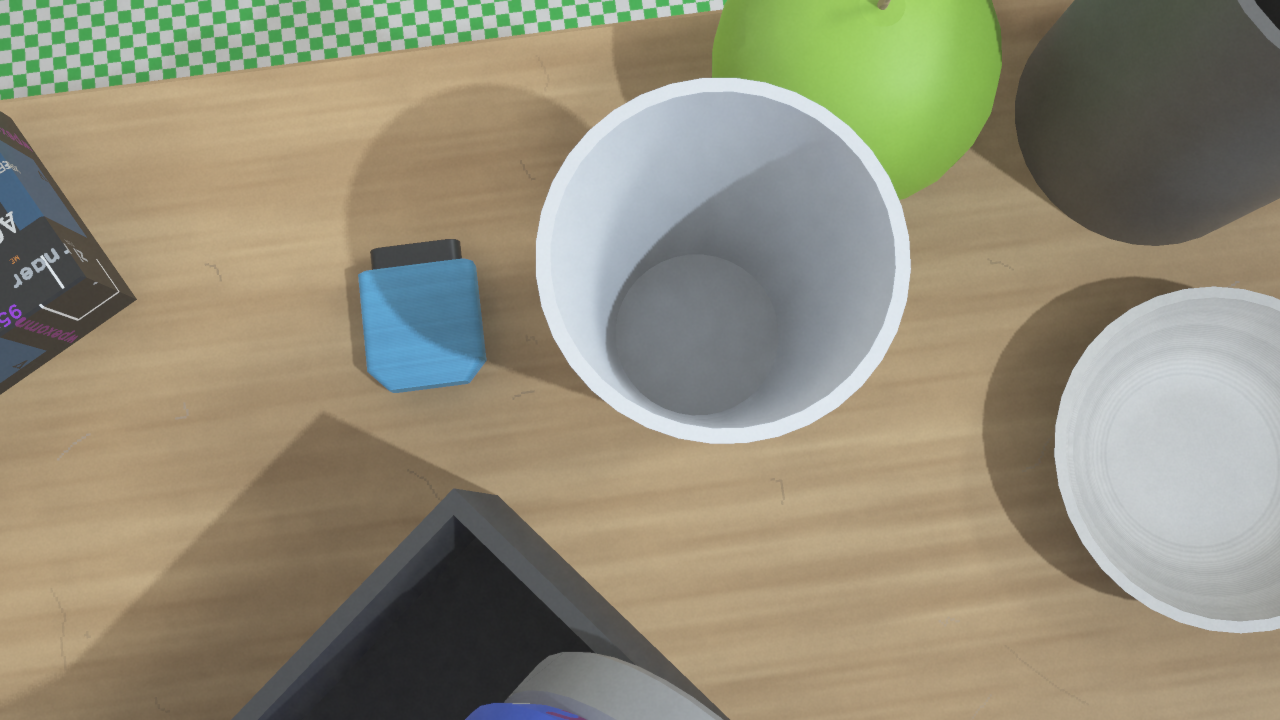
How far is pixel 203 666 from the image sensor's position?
0.980 feet

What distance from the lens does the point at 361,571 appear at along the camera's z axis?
30.3cm

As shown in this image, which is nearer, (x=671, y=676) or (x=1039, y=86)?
(x=671, y=676)

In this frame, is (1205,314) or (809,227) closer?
(809,227)

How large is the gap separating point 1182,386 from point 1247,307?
28 mm

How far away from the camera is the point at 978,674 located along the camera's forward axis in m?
0.30

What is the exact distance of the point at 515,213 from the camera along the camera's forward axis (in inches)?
12.51

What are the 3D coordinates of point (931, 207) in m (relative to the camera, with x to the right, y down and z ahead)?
(0.086, -0.045, 0.319)

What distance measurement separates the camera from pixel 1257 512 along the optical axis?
30.2 cm

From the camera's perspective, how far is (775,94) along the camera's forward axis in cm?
22.1

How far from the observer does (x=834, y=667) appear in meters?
0.30

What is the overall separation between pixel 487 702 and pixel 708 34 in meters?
0.20

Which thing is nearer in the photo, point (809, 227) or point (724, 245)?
point (809, 227)

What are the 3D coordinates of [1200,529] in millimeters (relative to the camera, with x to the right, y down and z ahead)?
(157, 47, 301)

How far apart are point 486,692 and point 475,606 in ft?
0.08

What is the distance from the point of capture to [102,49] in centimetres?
132.1

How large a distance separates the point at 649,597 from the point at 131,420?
0.16 metres
